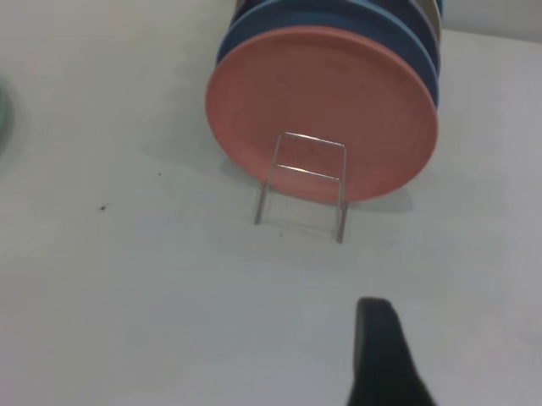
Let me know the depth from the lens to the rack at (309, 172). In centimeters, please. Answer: about 51.1 cm
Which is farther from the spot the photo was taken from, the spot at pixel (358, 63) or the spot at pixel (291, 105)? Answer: the spot at pixel (291, 105)
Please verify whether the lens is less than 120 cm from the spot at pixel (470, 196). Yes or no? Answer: yes
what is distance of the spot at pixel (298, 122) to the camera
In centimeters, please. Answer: about 46.9 cm
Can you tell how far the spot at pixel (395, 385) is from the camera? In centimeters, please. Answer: about 8.9 cm
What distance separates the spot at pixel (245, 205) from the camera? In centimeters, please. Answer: about 52.4 cm
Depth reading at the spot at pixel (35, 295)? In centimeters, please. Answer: about 47.1 cm
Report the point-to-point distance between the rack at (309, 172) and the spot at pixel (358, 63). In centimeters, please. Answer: about 14.4 cm
